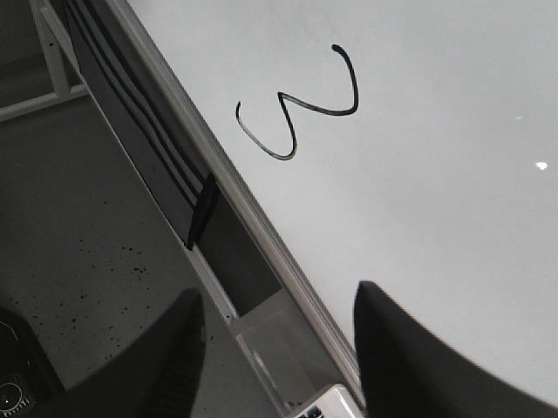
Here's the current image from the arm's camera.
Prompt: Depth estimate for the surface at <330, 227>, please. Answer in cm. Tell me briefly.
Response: Roughly 31.2 centimetres.

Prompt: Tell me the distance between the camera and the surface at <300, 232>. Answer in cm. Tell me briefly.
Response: Roughly 32.7 centimetres from the viewpoint.

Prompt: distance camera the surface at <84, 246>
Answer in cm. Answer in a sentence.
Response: That's 110.0 centimetres.

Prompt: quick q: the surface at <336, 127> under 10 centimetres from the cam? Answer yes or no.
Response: no

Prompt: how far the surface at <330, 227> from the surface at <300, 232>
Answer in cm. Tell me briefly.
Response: Around 2.6 centimetres.

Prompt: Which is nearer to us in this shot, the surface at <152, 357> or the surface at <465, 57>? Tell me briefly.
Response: Going with the surface at <152, 357>.

